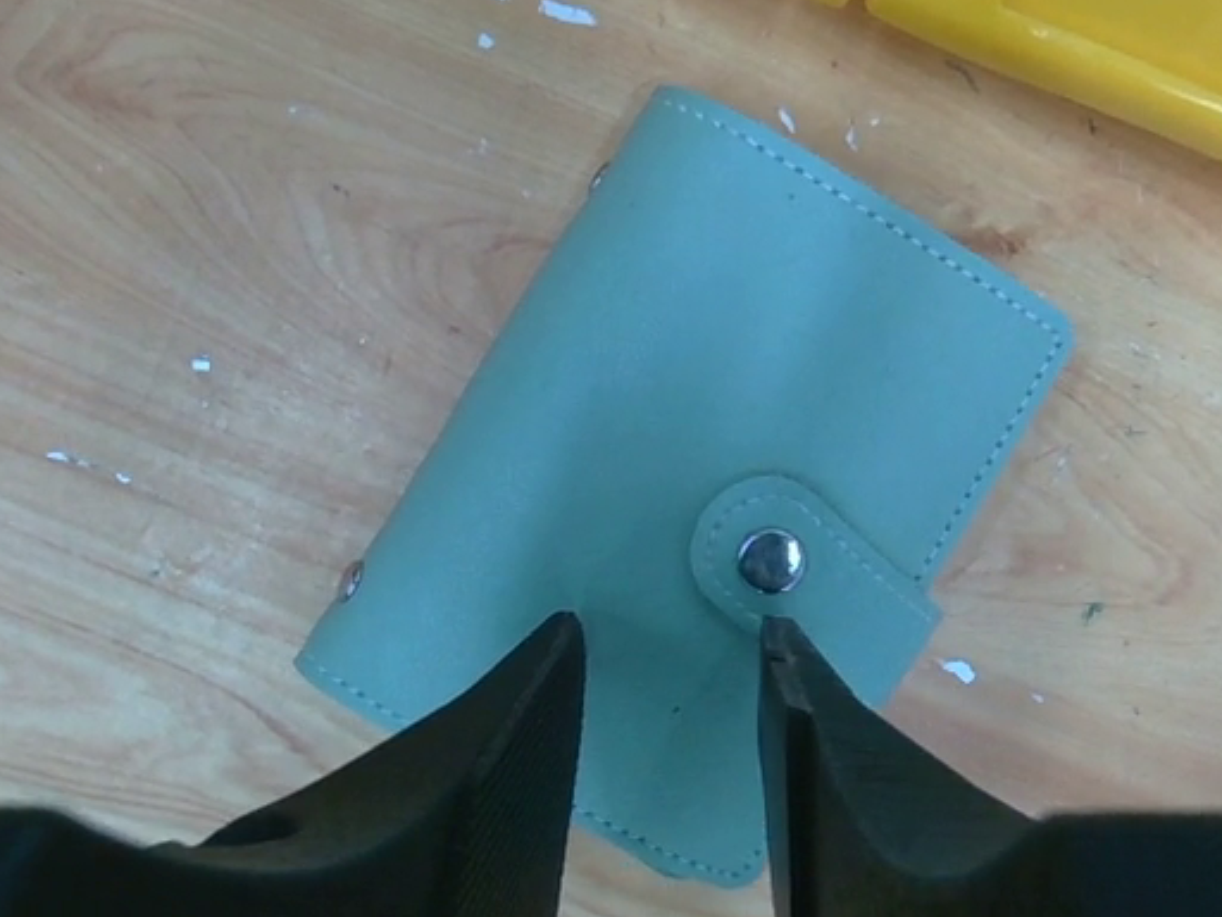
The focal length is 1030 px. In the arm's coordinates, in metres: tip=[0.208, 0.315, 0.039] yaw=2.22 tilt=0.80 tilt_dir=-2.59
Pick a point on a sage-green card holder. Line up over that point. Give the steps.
Sage-green card holder: pixel (770, 370)
Spot straight below the gripper: (672, 643)
Error right in the picture ≈ 0.014 m
Error up in the picture ≈ 0.041 m
Picture right, in the arm's axes = (cos(yaw), sin(yaw)) = (cos(2.22), sin(2.22)) = (-0.605, 0.797)
Picture up, in the arm's axes = (-sin(yaw), cos(yaw)) = (-0.797, -0.605)
Move = error right · picture right + error up · picture up = 0.014 · (-0.605, 0.797) + 0.041 · (-0.797, -0.605) = (-0.041, -0.014) m
Goal = tip + move = (0.208, 0.315) + (-0.041, -0.014) = (0.167, 0.301) m
Length of the move = √((-0.041)² + (-0.014)²) = 0.043 m
Lined up before moving (within 0.02 m)? 0.043 ≥ 0.02, so no
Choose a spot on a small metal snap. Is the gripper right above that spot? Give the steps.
Small metal snap: pixel (770, 553)
Spot straight below the gripper: (672, 643)
Error right in the picture ≈ 0.014 m
Error up in the picture ≈ 0.014 m
Picture right, in the arm's axes = (cos(yaw), sin(yaw)) = (cos(2.22), sin(2.22)) = (-0.605, 0.797)
Picture up, in the arm's axes = (-sin(yaw), cos(yaw)) = (-0.797, -0.605)
Move = error right · picture right + error up · picture up = 0.014 · (-0.605, 0.797) + 0.014 · (-0.797, -0.605) = (-0.020, 0.003) m
Goal = tip + move = (0.208, 0.315) + (-0.020, 0.003) = (0.188, 0.318) m
Length of the move = √((-0.020)² + 0.003²) = 0.02022 m
Lined up (within 0.02 m)? 0.02022 ≥ 0.02, so no
